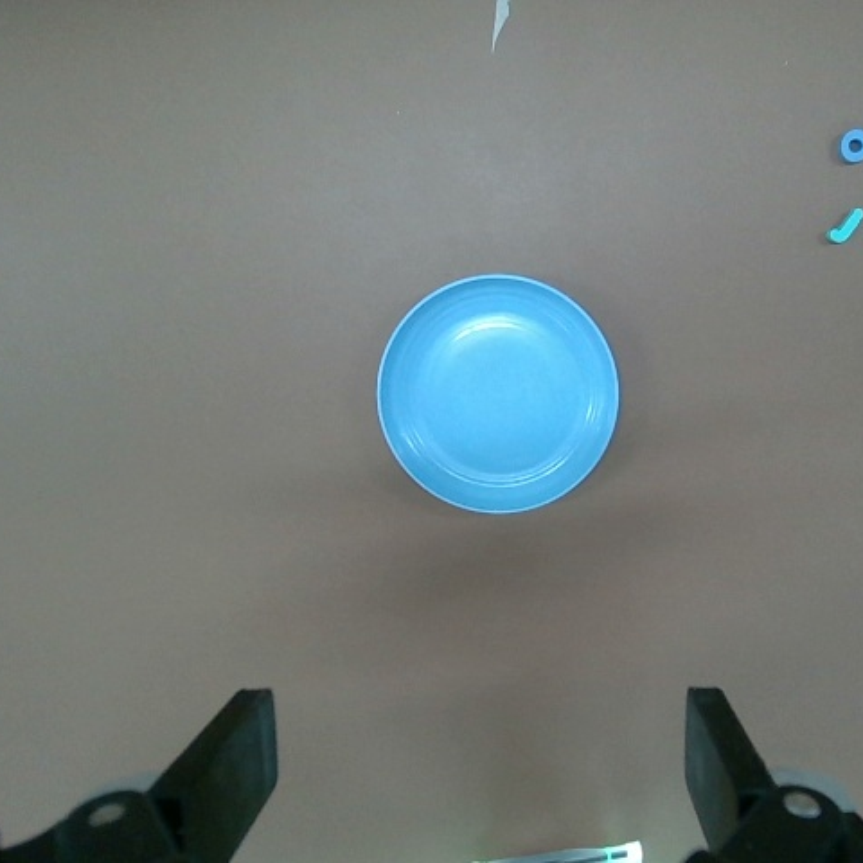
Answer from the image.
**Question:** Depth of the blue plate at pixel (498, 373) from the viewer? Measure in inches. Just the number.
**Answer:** 23.0

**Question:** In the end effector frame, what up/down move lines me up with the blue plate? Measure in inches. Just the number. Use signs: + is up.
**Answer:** 3.2

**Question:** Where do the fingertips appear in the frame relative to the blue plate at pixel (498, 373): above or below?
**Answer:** below

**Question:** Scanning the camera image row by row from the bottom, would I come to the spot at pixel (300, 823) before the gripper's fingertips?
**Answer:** yes

